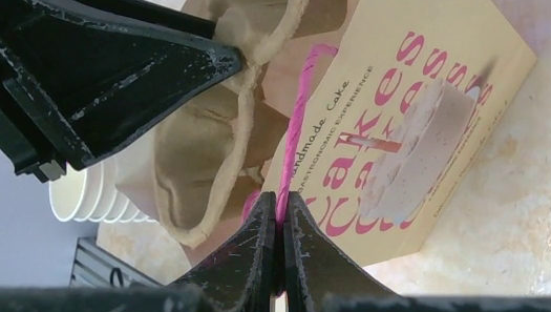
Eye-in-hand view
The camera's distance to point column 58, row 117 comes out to 7.0 in.
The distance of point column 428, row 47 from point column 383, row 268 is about 10.6 in.
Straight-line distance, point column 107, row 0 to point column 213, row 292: 6.8 in.
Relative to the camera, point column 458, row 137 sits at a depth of 14.0 in.
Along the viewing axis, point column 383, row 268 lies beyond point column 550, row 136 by 3.7 in.
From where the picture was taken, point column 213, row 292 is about 2.9 in away.
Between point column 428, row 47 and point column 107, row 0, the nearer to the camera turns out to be point column 107, row 0.
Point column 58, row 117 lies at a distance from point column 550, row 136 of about 14.5 in.
